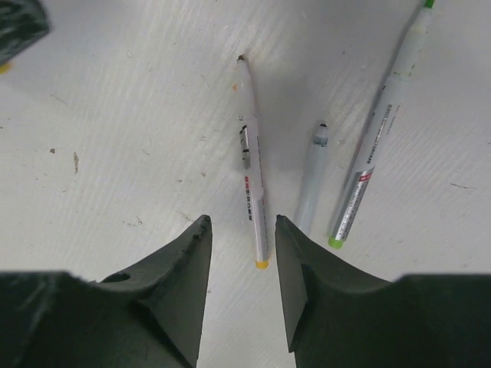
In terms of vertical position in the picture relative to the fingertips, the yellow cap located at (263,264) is further down.
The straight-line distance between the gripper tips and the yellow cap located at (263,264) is 6.0 cm.
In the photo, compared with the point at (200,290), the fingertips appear higher.
